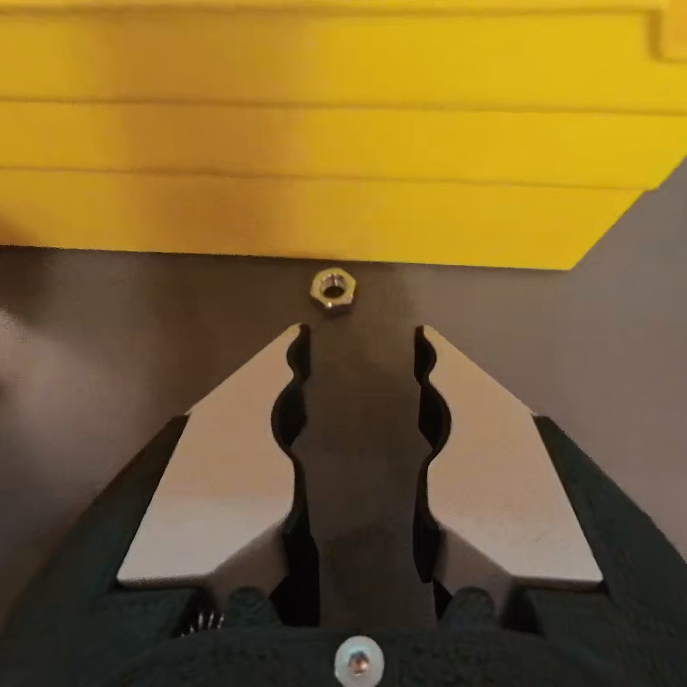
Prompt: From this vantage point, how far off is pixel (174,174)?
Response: It's 14.1cm away.

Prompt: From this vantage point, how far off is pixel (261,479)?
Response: It's 7.9cm away.

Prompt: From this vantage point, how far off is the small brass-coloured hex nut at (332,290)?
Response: It's 17.9cm away.

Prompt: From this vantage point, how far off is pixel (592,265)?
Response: It's 17.5cm away.

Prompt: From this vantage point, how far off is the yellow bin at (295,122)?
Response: It's 11.6cm away.

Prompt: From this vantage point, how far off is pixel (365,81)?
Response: It's 10.2cm away.

